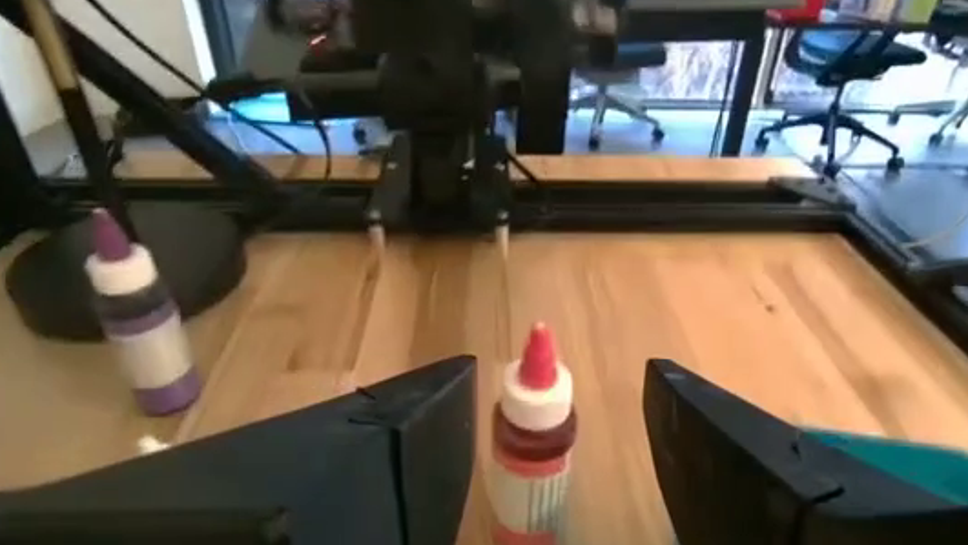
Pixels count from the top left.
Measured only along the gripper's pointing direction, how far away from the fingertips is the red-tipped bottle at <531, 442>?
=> approximately 0.093 m
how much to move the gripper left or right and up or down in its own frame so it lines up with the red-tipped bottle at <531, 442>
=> 0.003 m to the left, 0.080 m down
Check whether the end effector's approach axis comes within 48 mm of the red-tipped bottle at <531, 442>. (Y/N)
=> N
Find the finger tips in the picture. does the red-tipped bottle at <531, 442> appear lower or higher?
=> lower
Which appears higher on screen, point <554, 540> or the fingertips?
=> the fingertips
